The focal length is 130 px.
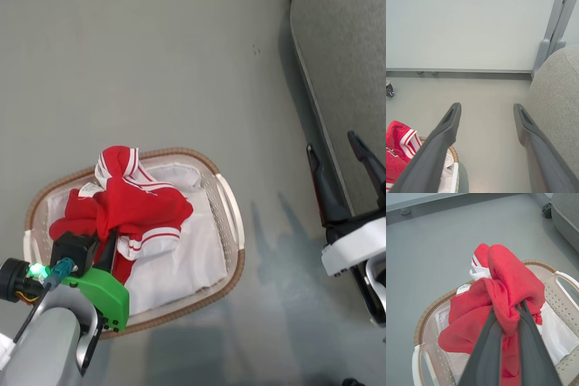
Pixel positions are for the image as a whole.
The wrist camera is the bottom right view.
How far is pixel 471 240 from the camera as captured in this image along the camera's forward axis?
19.48 inches

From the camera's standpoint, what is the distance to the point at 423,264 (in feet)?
1.507

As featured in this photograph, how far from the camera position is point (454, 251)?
1.568ft

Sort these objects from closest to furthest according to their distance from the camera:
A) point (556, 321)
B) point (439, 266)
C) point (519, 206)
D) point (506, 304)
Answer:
point (506, 304)
point (556, 321)
point (439, 266)
point (519, 206)

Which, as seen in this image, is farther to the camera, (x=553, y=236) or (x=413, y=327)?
(x=553, y=236)

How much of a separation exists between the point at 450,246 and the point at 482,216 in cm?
20.0

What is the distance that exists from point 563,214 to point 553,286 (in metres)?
0.277

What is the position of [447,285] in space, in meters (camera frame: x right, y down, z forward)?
(-0.105, -0.014, 0.427)

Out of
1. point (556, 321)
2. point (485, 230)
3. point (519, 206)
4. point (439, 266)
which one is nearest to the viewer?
point (556, 321)

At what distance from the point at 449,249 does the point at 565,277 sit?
1.286ft

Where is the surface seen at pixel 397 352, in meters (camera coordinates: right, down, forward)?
(-0.209, 0.157, 0.362)

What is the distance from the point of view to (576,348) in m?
0.243

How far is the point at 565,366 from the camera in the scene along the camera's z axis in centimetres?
23.0

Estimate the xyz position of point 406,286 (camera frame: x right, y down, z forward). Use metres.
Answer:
(-0.224, -0.010, 0.432)

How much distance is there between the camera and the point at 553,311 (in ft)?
1.008

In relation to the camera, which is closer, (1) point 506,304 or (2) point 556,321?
(1) point 506,304

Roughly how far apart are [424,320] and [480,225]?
0.435 m

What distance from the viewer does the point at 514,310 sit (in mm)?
77

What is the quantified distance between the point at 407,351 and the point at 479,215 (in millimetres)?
533

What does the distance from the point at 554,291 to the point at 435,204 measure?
0.602m

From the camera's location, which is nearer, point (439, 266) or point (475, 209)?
point (439, 266)

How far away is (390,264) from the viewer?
465 mm

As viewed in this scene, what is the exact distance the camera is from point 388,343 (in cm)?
37.1
